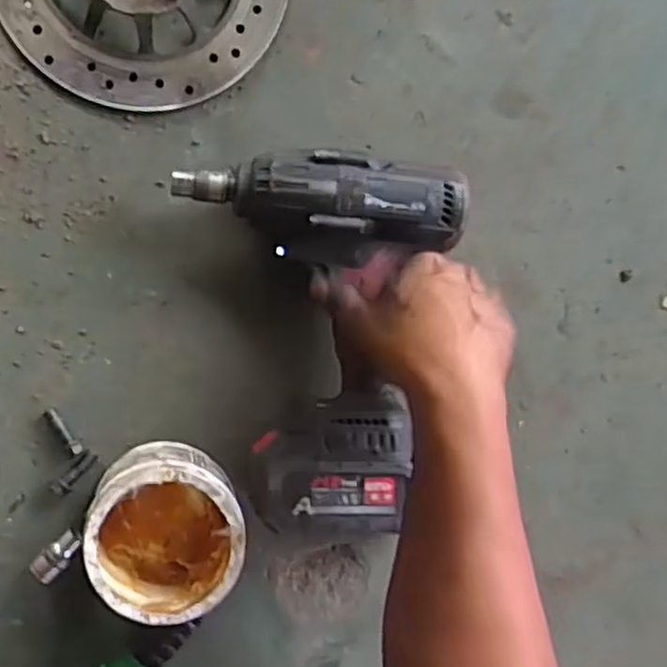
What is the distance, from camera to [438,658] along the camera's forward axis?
381 mm

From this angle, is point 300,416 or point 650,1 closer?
point 300,416

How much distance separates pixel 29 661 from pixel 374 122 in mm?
482

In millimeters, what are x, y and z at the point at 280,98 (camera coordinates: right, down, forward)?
(-41, -175, 521)

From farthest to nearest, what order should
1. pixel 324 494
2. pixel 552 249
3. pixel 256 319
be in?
pixel 552 249, pixel 256 319, pixel 324 494

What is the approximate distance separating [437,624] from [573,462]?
253 millimetres

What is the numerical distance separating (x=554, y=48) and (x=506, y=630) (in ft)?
1.431

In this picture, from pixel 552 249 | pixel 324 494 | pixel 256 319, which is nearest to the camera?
pixel 324 494

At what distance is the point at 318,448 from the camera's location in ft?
1.514

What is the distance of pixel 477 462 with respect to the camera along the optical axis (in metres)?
0.367

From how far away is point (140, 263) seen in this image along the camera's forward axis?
0.499 metres

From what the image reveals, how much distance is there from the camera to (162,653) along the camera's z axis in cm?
48.0

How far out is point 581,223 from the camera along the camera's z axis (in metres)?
0.577

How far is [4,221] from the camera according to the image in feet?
1.555

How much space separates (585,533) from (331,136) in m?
0.386

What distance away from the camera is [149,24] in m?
0.482

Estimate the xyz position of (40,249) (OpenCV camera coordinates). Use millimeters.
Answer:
(-211, -61, 481)

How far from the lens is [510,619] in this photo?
14.35 inches

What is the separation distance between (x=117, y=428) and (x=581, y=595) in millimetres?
415

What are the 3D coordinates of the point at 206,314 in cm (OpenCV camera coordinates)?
(-9.6, -1.4, 51.4)

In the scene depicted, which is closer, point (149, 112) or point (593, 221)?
point (149, 112)

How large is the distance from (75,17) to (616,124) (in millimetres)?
418
